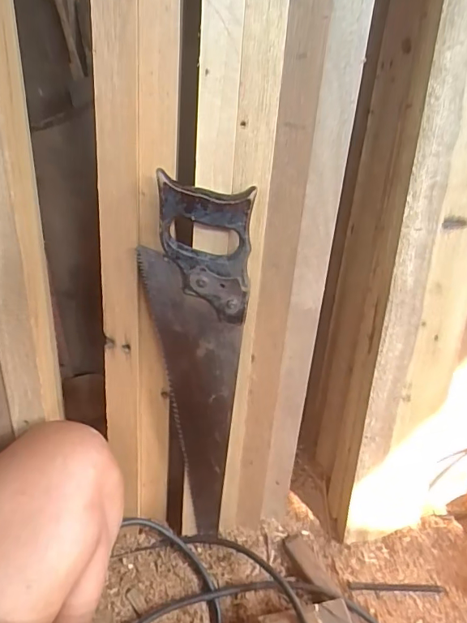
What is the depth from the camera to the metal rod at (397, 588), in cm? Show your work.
Edges: (347, 587), (445, 589)
Physical span across the view ≈ 13.5 cm
Span in the image = √((445 - 347)² + (589 - 587)²) = 98 px
Focal length ≈ 470 px
Distance = focal length · physical span / span in the image = 470 · 13.5 / 98 = 64.7 cm
